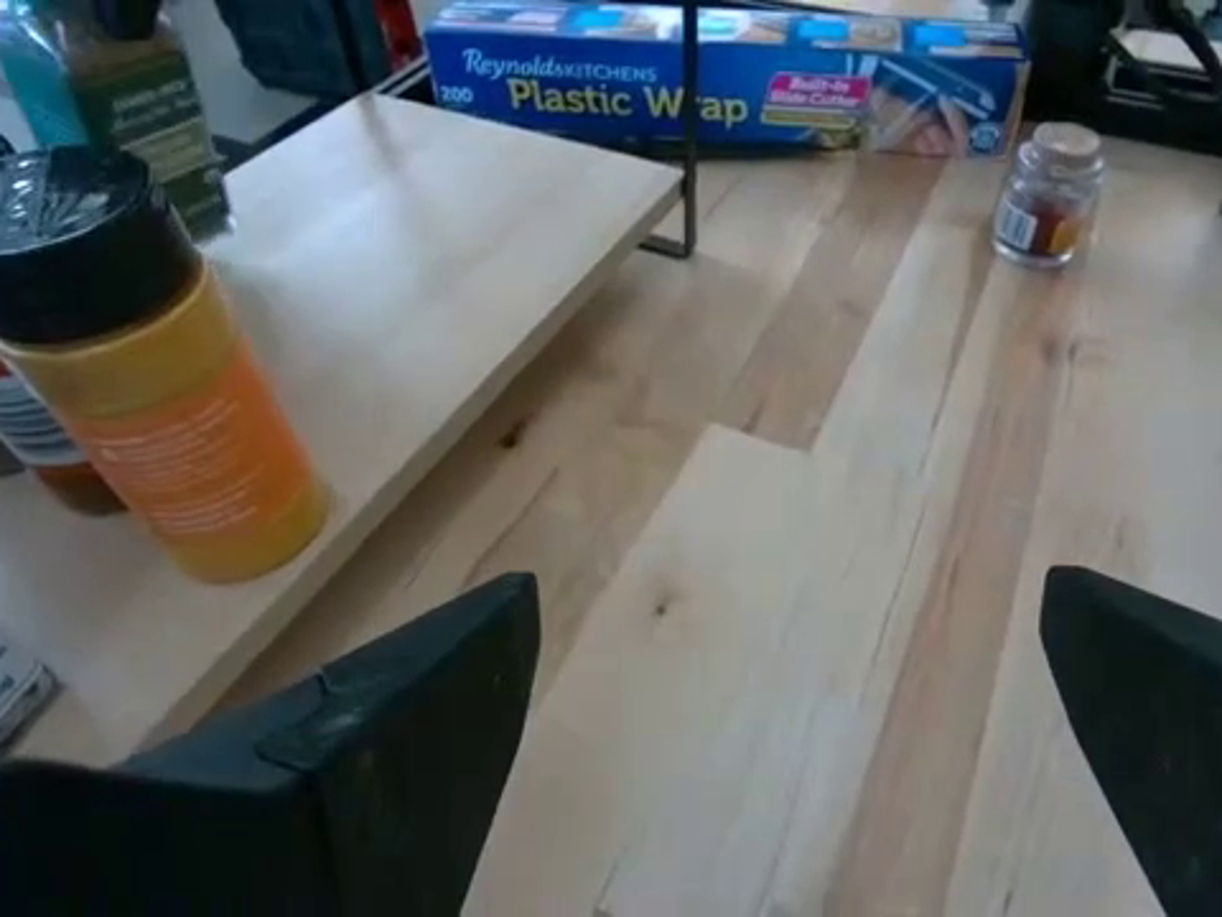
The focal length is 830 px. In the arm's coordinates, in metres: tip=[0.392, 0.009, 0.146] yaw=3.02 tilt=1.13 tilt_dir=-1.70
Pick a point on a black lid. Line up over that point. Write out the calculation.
Black lid: pixel (52, 238)
Where the gripper would land: below the picture
Error right in the picture ≈ -0.138 m
Error up in the picture ≈ 0.080 m
Picture right, in the arm's axes = (cos(yaw), sin(yaw)) = (cos(3.02), sin(3.02)) = (-0.993, 0.121)
Picture up, in the arm's axes = (-sin(yaw), cos(yaw)) = (-0.121, -0.993)
Move = error right × picture right + error up × picture up = -0.138 × (-0.993, 0.121) + 0.080 × (-0.121, -0.993) = (0.127, -0.096) m
Goal = tip + move = (0.392, 0.009) + (0.127, -0.096) = (0.519, -0.087) m
Length of the move = √(0.127² + (-0.096)²) = 0.159 m
Lined up before the move (within 0.02 m)? 0.159 ≥ 0.02, so no
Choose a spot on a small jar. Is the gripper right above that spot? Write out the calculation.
Small jar: pixel (1052, 182)
Where the gripper would land: below the picture
Error right in the picture ≈ 0.155 m
Error up in the picture ≈ 0.303 m
Picture right, in the arm's axes = (cos(yaw), sin(yaw)) = (cos(3.02), sin(3.02)) = (-0.993, 0.121)
Picture up, in the arm's axes = (-sin(yaw), cos(yaw)) = (-0.121, -0.993)
Move = error right × picture right + error up × picture up = 0.155 × (-0.993, 0.121) + 0.303 × (-0.121, -0.993) = (-0.191, -0.282) m
Goal = tip + move = (0.392, 0.009) + (-0.191, -0.282) = (0.201, -0.273) m
Length of the move = √((-0.191)² + (-0.282)²) = 0.341 m
Lined up (within 0.02 m)? 0.341 ≥ 0.02, so no
